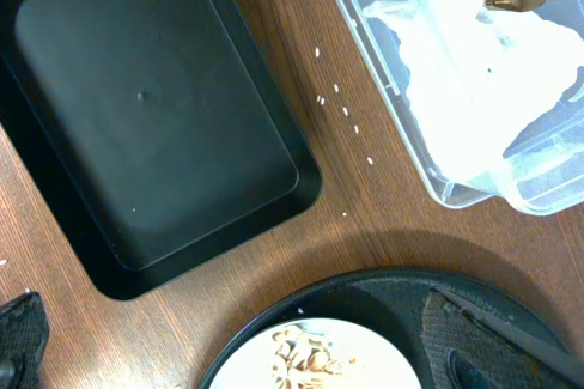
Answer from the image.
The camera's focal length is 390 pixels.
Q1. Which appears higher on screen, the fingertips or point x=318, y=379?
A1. In the photo, the fingertips appear higher than point x=318, y=379.

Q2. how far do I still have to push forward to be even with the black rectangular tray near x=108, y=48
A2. About 25.0 centimeters along the axis.

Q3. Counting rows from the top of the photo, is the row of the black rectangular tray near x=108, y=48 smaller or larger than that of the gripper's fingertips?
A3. The row number is smaller for the black rectangular tray near x=108, y=48.

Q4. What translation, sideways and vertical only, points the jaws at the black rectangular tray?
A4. Slide 10.3 centimeters to the left and 2.7 centimeters up.

